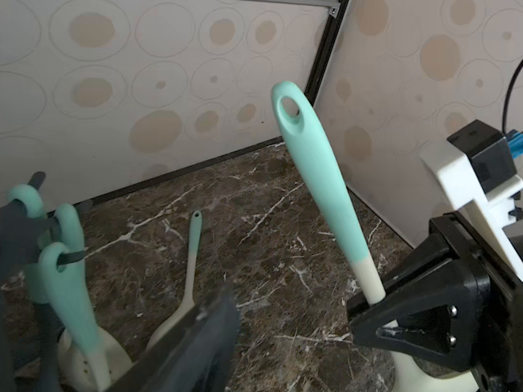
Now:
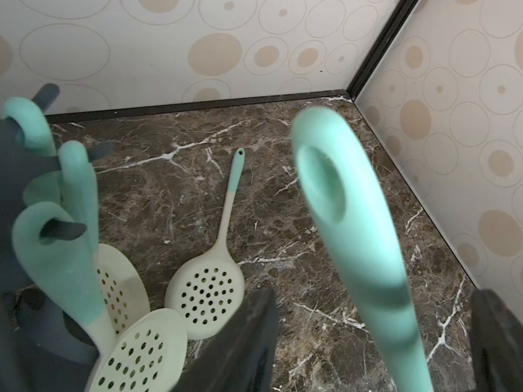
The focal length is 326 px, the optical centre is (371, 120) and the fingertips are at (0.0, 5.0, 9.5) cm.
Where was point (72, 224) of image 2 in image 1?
[75, 253]
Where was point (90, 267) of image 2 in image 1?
[87, 299]
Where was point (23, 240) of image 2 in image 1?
[46, 268]
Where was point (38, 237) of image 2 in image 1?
[55, 265]
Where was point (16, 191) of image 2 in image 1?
[33, 241]
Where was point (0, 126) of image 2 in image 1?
[8, 208]
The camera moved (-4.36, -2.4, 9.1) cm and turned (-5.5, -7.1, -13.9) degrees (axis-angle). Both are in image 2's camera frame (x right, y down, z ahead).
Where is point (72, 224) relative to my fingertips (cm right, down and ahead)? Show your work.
Match in image 1: (75, 253)
Lens distortion: small, but non-square pixels can throw off triangulation
Estimated depth ≈ 12.6 cm
Right of the camera ≈ -11.6 cm
Down from the camera ≈ 3.8 cm
From the fingertips = (right, down, depth) − fingertips = (-11.6, 3.8, 12.6) − (0.0, 5.0, 9.5) = (-11.6, -1.2, 3.1) cm
Between the fingers? no
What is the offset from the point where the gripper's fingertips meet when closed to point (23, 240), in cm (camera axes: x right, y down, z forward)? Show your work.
Match in image 1: (46, 268)
Lens distortion: small
Without the rotation = (46, 268) rotated by (5.5, 7.1, 13.9) degrees = (106, 153)
Disparity in y = 153 − 240 = -87 px
Pixels from centre = 153 − 120 = 33 px
Depth = (focal length × move down − pixels from centre × move ahead) ÷ disparity = (326 × (-2.4) − 33 × 9.1) ÷ (-87) = (-782.4 − 300.3) ÷ (-87) = -1082.7 ÷ (-87) = 12.4 cm
Right of the camera ≈ -13.3 cm
Down from the camera ≈ 4.3 cm
From the fingertips = (right, down, depth) − fingertips = (-13.3, 4.3, 12.4) − (0.0, 5.0, 9.5) = (-13.3, -0.7, 2.9) cm
Between the fingers? no
